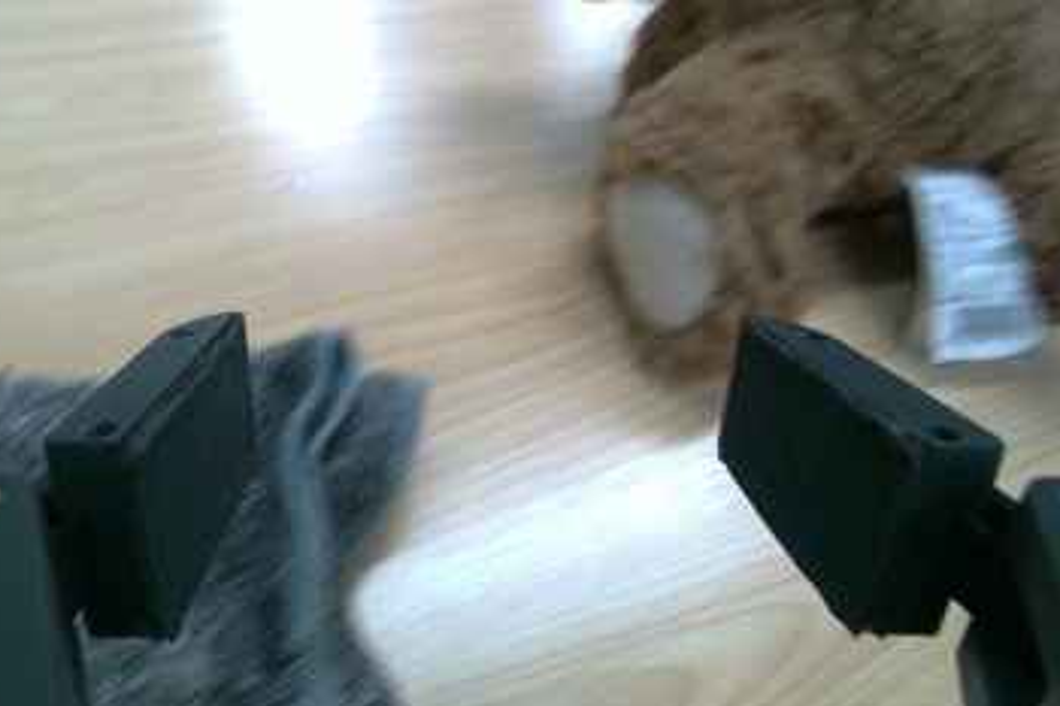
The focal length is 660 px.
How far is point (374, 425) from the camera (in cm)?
18.2
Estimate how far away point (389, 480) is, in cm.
17.5
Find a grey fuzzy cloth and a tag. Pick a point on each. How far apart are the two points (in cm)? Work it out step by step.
Grey fuzzy cloth: at (322, 456), depth ≈ 17.4 cm
Tag: at (973, 265), depth ≈ 21.1 cm
Difference in the image plane ≈ 21.1 cm
Depth difference = 21.1 - 17.4 = 3.7 cm
Total distance = √(difference in the image plane² + depth difference²) = √(21.1² + 3.7²) = 21.4 cm
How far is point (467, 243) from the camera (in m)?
0.244
